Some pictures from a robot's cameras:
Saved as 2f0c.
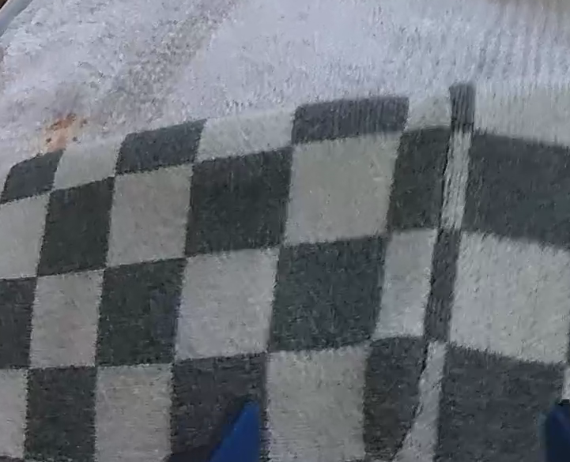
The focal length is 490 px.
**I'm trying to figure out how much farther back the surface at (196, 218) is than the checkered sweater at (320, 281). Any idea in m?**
0.029 m

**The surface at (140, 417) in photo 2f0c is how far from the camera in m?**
0.187 m

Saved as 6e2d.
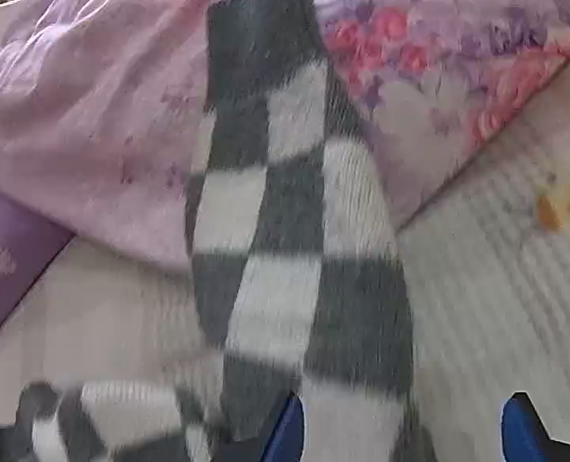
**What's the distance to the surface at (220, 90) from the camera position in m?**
0.278 m

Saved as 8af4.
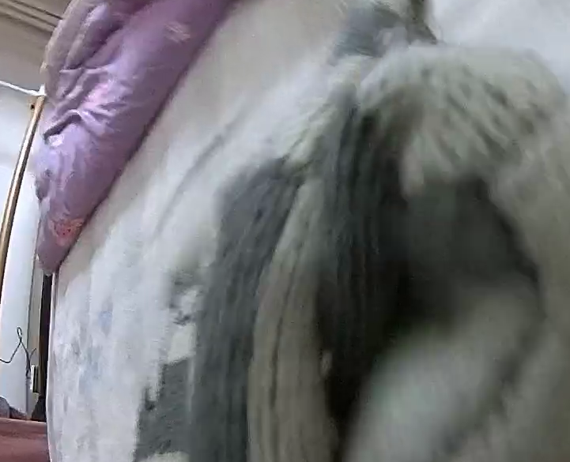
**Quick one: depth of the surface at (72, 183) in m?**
0.896 m

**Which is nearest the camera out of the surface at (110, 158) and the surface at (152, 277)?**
the surface at (152, 277)

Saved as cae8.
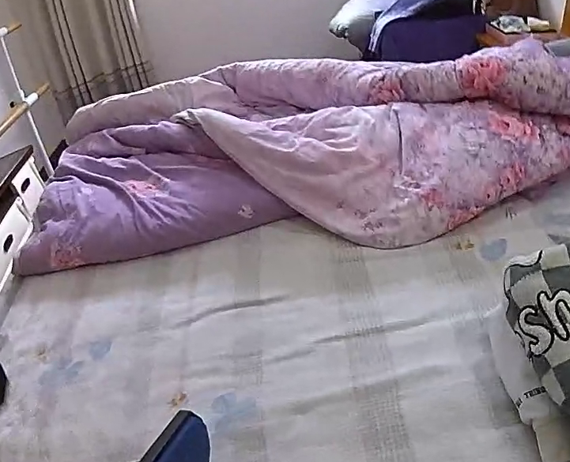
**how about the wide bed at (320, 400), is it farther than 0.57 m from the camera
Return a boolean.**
true

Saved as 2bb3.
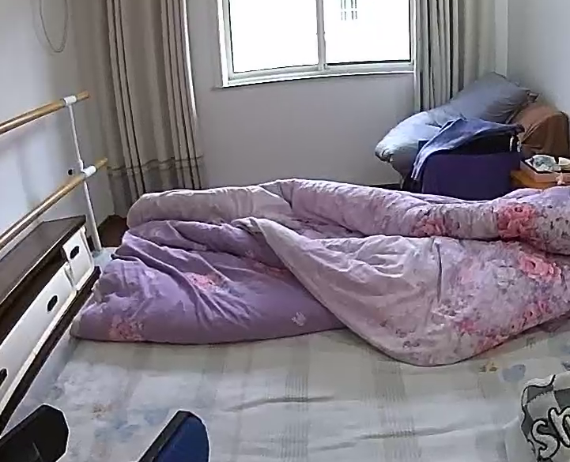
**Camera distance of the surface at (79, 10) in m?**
3.095 m

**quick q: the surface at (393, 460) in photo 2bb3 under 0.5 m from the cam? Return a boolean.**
false

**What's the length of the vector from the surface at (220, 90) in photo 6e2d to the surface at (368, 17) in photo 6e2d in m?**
0.100 m

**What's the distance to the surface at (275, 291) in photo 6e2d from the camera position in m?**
0.204 m

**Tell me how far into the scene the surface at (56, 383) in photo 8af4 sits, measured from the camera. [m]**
0.914 m

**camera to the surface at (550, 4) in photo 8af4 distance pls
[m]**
0.265 m

